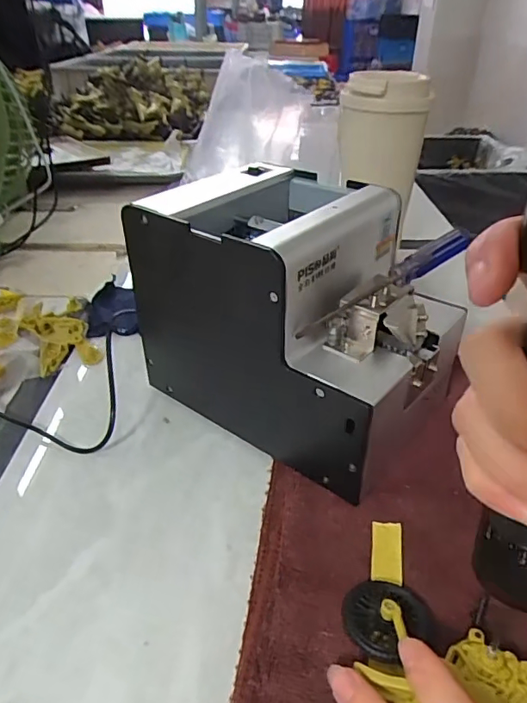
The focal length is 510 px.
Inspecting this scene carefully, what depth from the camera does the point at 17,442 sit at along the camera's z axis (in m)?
0.347

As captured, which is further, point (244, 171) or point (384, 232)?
point (244, 171)

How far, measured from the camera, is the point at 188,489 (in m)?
0.319

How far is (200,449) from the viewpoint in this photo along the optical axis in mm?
345

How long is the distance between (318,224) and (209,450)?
164 mm

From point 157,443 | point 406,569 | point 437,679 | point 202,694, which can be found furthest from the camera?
point 157,443

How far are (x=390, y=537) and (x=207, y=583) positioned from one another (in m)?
0.100

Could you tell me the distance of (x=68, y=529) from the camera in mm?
292

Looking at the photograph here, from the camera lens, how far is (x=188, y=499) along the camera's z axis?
0.313 meters

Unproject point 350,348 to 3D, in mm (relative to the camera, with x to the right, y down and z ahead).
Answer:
(50, -2, 295)

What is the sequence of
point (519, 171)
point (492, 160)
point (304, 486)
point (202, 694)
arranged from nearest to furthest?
point (202, 694) < point (304, 486) < point (519, 171) < point (492, 160)

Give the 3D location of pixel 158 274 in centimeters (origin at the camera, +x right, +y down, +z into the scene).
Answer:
(-6.8, -5.0, 33.2)

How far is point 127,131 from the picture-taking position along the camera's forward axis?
96.1 cm

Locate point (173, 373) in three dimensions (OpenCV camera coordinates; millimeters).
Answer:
(-64, 16, 365)

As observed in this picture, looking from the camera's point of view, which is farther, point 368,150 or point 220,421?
point 368,150

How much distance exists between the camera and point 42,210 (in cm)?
73.1

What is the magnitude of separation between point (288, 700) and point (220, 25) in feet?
9.043

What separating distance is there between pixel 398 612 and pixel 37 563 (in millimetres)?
186

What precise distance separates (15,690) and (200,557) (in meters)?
0.099

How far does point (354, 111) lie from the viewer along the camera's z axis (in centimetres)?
47.0

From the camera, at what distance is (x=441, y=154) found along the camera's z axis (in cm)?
148.8

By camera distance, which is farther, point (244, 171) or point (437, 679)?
point (244, 171)

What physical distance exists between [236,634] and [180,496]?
9.2cm
